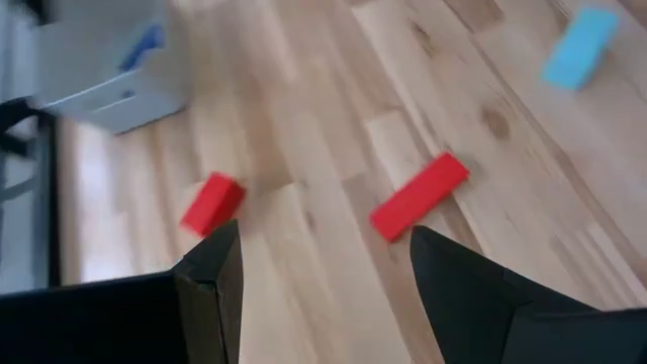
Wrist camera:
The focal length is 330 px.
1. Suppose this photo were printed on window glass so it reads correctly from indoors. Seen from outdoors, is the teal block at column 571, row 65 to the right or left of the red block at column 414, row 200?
left
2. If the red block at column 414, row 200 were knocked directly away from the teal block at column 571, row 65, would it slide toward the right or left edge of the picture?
left
